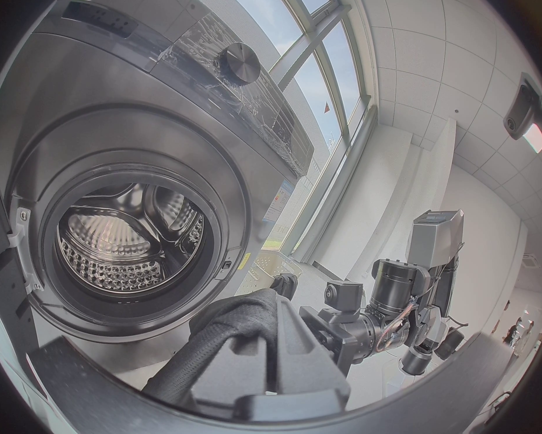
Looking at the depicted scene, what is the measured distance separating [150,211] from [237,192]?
1.170 ft

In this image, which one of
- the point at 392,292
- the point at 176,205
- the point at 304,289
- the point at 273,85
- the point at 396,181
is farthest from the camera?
the point at 396,181

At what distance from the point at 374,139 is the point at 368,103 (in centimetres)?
57.5

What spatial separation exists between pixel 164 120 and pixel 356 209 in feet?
7.652

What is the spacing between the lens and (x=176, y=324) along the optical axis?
301 mm

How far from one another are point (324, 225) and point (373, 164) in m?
1.204

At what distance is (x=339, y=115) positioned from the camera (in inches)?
58.57

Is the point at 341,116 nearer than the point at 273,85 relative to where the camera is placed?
No

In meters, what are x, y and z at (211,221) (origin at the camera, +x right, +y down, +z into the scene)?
(-0.109, 0.009, 0.264)

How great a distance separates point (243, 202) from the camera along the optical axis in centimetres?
30.4

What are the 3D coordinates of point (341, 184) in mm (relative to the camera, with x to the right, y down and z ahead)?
(963, -438, 1947)

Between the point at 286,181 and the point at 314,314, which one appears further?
the point at 286,181

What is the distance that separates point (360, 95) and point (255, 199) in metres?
2.582

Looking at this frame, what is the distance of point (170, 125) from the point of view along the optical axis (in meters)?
0.145

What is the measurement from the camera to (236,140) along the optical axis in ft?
0.718

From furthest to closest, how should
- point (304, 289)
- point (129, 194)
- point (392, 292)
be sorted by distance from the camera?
point (304, 289) > point (129, 194) > point (392, 292)

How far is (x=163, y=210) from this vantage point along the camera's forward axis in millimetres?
450

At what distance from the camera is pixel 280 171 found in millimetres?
334

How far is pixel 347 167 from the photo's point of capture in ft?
6.353

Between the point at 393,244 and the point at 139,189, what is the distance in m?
2.626

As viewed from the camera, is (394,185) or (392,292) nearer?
(392,292)

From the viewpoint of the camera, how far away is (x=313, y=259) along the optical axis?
2276mm

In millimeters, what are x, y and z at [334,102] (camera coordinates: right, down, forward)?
(686, -1224, 1322)
